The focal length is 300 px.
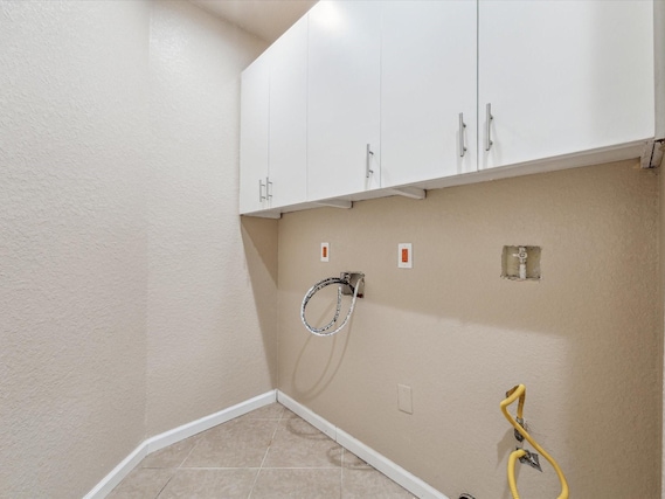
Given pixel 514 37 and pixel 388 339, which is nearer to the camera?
pixel 514 37

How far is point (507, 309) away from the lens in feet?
3.48

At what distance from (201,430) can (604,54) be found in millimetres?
2458

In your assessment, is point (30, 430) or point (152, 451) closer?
point (30, 430)

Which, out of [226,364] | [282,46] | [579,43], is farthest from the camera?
[226,364]

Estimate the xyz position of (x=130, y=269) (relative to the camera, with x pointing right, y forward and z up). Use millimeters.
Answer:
(-1035, 1602, -103)

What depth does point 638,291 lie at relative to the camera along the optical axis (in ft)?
2.69

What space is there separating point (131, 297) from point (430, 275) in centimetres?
151

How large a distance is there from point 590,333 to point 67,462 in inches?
79.6

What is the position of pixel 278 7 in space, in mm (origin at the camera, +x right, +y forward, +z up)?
(-325, 1867, 1491)

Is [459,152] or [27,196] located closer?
[459,152]

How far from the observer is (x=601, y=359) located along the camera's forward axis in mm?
876

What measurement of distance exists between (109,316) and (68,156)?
0.73 metres

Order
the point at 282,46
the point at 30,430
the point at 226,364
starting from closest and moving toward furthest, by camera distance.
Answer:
the point at 30,430 < the point at 282,46 < the point at 226,364

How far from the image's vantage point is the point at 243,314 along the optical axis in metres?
2.08

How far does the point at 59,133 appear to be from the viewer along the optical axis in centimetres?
129

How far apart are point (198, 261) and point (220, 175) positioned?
22.3 inches

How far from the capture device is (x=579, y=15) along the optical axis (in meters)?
0.70

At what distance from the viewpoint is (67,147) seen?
4.33 feet

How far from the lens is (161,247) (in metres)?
1.76

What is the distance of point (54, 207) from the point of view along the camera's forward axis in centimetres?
127

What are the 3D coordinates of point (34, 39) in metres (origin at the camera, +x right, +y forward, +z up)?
(-1.14, 1.21, 0.81)

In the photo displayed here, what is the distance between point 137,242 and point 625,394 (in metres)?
2.11
